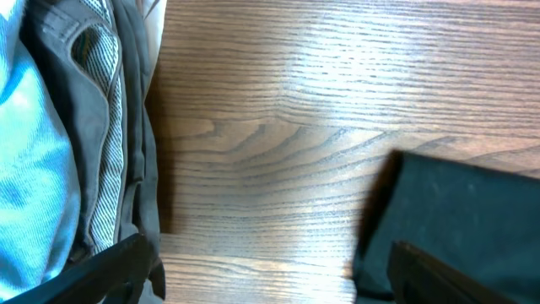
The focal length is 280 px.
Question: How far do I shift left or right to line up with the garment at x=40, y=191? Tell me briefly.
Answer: Roughly 11.2 cm left.

